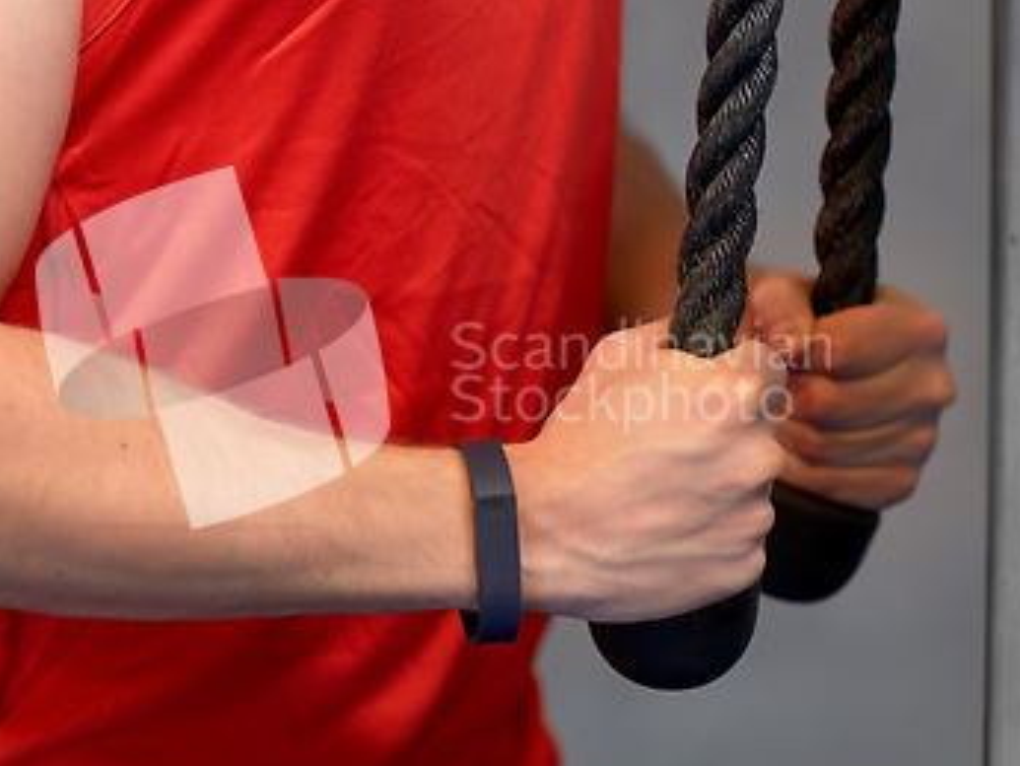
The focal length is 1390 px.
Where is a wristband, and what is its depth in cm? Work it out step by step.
Position in the image: (492, 545)
Endpoints: (489, 439), (498, 640)
Size in pixels = √((498 − 489)² + (640 − 439)²) = 201 px
Physical size ≈ 6.5 cm
Distance = focal length × physical size / size in pixels = 1390 × 6.5 / 201 = 45.0 cm
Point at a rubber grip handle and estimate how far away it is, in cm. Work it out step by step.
Position in the image: (681, 643)
Endpoints: (607, 661), (758, 619)
Size in pixels = √((758 − 607)² + (661 − 619)²) = 157 px
Physical size ≈ 5.2 cm
Distance = focal length × physical size / size in pixels = 1390 × 5.2 / 157 = 46.0 cm
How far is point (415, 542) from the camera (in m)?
0.450
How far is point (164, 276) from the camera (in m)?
0.497
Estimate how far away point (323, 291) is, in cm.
53.5
